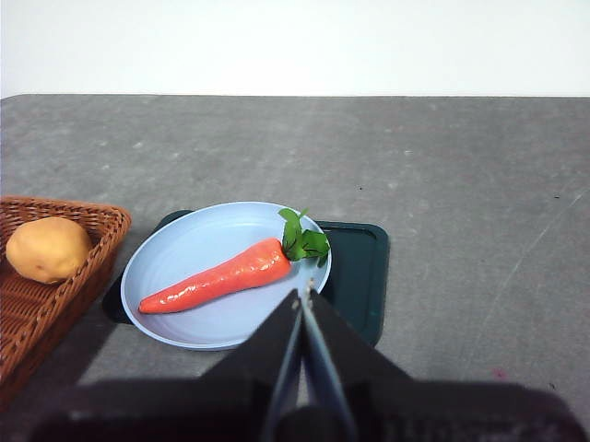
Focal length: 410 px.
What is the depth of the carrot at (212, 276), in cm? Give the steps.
Actual size ≈ 16.7 cm
Edges: (140, 311), (308, 231)
Apparent size = √((308 − 140)² + (311 − 231)²) = 186 px
Distance = focal length × actual size / apparent size = 410 × 16.7 / 186 = 36.8 cm
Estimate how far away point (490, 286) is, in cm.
39.2
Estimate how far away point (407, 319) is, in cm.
37.2
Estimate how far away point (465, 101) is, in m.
0.698
